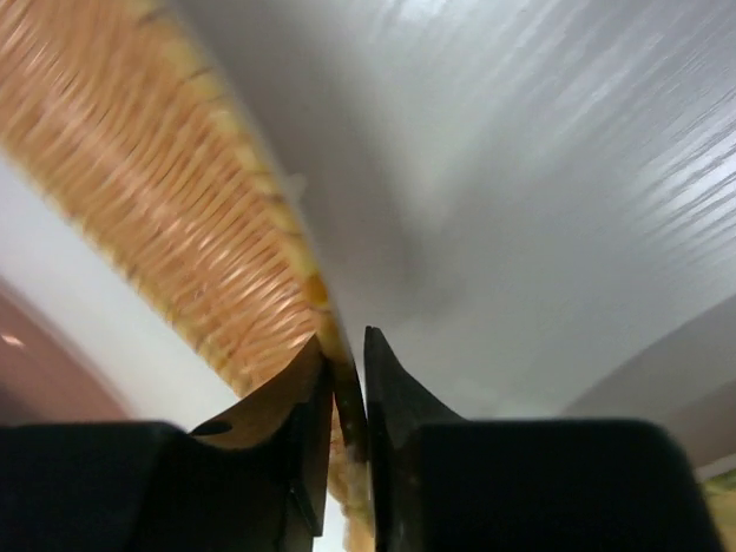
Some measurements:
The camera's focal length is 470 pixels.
Q1. Find the distance between the point at x=127, y=264 and the camera. Round it.
A1. It's roughly 6 in from the lens.

Q2. Along the viewing direction, how far away is the point at x=626, y=40? Round it.
A2. 4 in, roughly.

Q3. Under 7.3 in from the camera, the point at x=572, y=91?
A3. Yes

Q4. Taking depth into account, what's the distance between the point at x=711, y=110 and the point at x=427, y=241? Round it.
A4. It comes to 3 in.

Q5. ok so the point at x=711, y=110 and the point at x=352, y=100, which one is further away from the camera in this shot
A5. It would be the point at x=352, y=100.

Q6. Let me know the depth of the point at x=580, y=96. Round it.
A6. I'd say 4 in.

